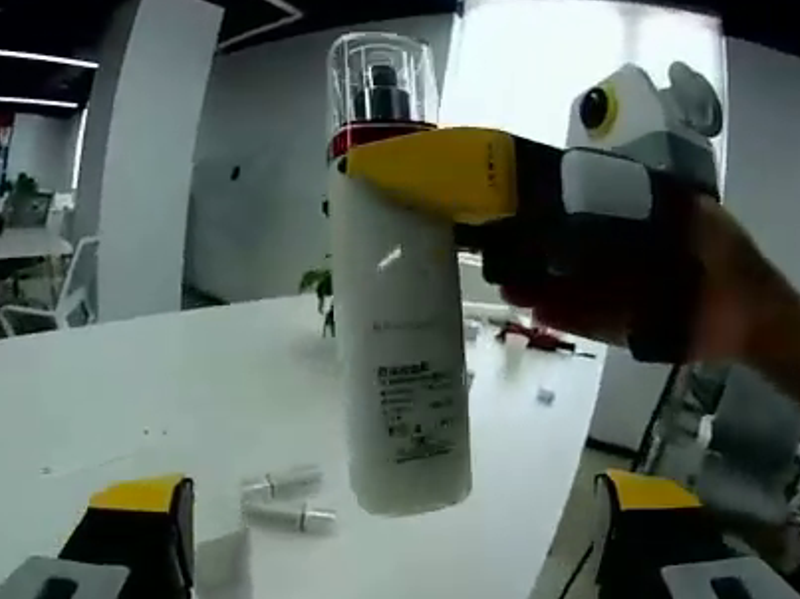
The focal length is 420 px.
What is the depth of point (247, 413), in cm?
73.2
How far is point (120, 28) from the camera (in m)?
2.144
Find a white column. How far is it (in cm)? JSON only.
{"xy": [157, 50], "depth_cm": 225.6}
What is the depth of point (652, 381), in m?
2.057
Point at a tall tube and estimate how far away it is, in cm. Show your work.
Pixel: (396, 270)
Endpoints: (334, 277), (457, 269)
Size in pixels = sqrt((457 - 334)^2 + (277 - 269)^2) = 123 px
Physical size: about 3.7 cm
Distance from the camera = focal length * physical size / size in pixels = 420 * 3.7 / 123 = 12.6 cm
